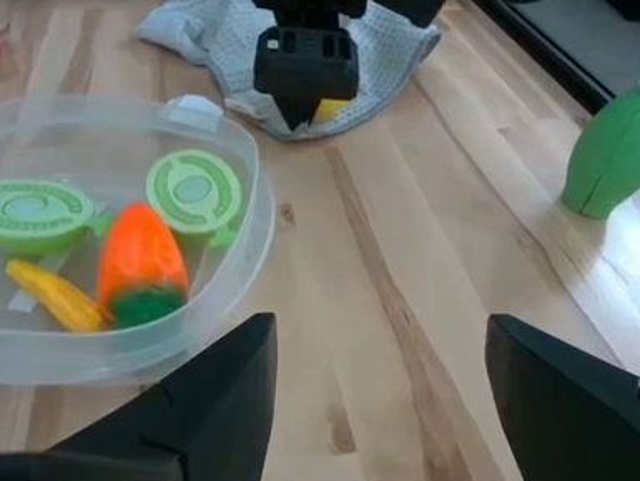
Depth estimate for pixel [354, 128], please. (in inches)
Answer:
approx. 16.4 inches
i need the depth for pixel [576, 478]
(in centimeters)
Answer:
approx. 7.4 centimeters
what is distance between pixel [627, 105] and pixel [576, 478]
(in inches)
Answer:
approx. 11.9 inches
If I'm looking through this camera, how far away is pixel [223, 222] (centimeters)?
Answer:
approx. 27.6 centimeters
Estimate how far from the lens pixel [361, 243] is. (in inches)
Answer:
approx. 12.8 inches
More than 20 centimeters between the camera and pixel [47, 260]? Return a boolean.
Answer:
true
